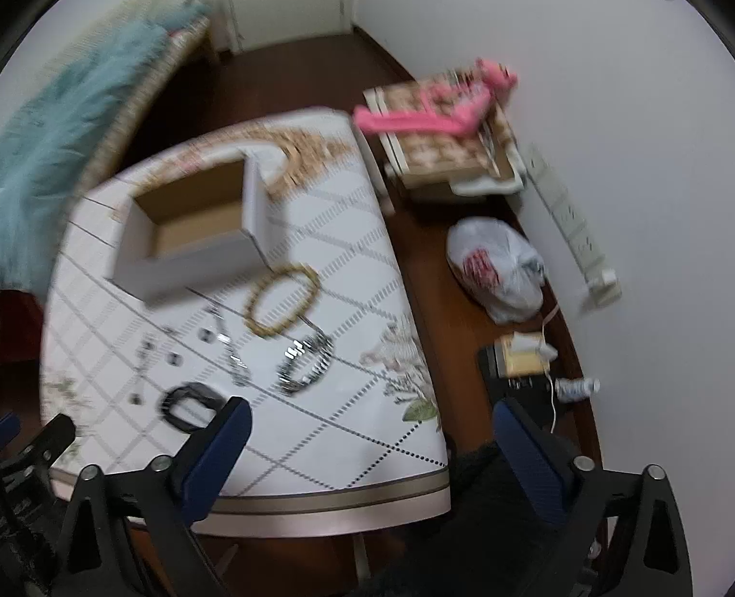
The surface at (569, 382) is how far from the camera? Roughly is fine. The surface at (569, 382) sits about 61 centimeters away.
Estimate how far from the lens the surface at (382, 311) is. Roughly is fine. The camera is 29 centimeters from the surface at (382, 311).
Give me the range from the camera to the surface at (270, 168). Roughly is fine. The surface at (270, 168) sits about 36 centimeters away.
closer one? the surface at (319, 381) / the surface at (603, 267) The surface at (319, 381), I think.
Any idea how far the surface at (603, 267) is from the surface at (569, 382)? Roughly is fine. It's about 31 centimeters.
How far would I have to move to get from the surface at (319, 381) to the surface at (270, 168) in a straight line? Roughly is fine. Close to 29 centimeters.
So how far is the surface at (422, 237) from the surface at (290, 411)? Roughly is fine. Just about 69 centimeters.
